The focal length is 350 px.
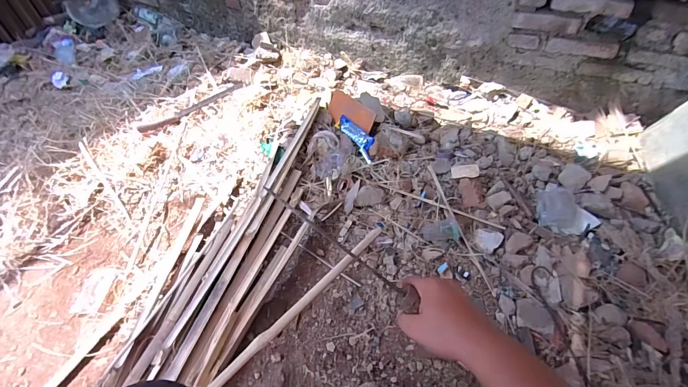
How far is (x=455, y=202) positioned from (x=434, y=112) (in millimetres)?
437

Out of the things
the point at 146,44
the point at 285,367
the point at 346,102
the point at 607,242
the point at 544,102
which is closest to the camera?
the point at 285,367

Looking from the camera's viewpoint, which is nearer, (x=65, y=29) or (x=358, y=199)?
(x=358, y=199)

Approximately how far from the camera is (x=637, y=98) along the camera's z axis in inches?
47.34

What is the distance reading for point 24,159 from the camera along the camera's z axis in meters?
1.044

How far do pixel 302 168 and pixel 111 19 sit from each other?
138.1cm

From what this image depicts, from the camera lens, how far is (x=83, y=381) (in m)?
0.746

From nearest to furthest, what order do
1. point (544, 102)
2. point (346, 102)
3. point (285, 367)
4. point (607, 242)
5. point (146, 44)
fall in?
point (285, 367), point (607, 242), point (346, 102), point (544, 102), point (146, 44)

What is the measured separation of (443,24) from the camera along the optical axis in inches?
49.14

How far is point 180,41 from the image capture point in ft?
5.171

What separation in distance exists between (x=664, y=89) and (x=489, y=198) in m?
0.752

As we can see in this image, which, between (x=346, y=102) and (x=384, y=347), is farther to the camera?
(x=346, y=102)

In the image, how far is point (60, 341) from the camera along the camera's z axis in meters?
0.800

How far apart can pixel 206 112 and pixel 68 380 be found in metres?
0.842

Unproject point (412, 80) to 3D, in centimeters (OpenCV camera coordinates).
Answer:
(27.5, -45.2, 138.3)

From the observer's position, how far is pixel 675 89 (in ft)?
3.754

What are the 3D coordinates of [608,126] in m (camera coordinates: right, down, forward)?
(0.936, -0.239, 1.227)

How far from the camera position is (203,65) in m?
1.409

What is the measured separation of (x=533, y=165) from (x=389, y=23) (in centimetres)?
73.9

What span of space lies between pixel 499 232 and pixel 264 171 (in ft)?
2.308

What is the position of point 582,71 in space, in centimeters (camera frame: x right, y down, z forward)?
(84.3, -42.9, 122.1)

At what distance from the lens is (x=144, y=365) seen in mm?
731
